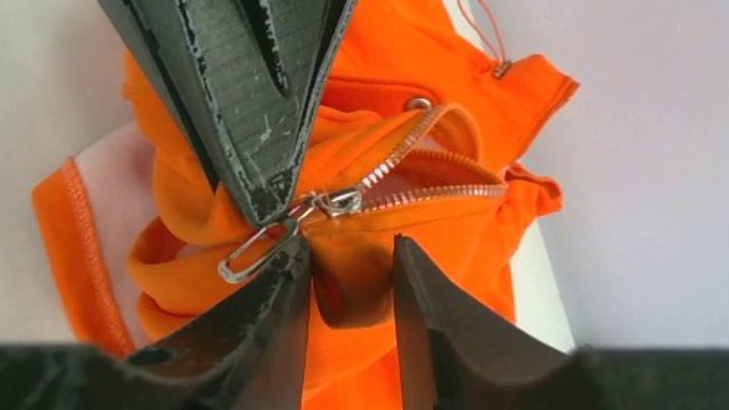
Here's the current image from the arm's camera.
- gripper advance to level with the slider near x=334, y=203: 0.7 inches
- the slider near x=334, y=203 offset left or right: 0.2 inches left
